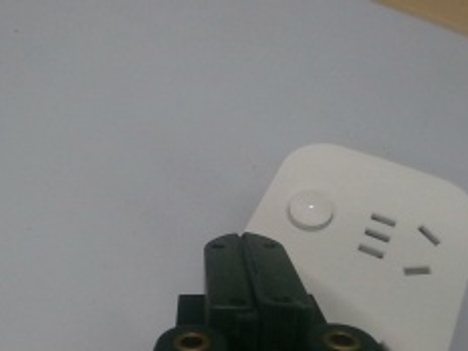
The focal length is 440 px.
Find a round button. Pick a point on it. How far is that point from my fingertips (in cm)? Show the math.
Where the fingertips would meet: pixel (227, 267), depth: about 11.2 cm
Round button: pixel (311, 206), depth: about 14.5 cm
Ahead = object depth - fingertip depth = 14.5 - 11.2 = 3.3 cm
Right of the fingertips: about 3.0 cm
Down from the fingertips: about -1.8 cm
Total distance = sqrt(ahead^2 + right^2 + down^2) = sqrt(3.3^2 + 3.0^2 + (-1.8)^2) = 4.8 cm
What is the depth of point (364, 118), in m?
0.208
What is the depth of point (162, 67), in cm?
23.8
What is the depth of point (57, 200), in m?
0.197
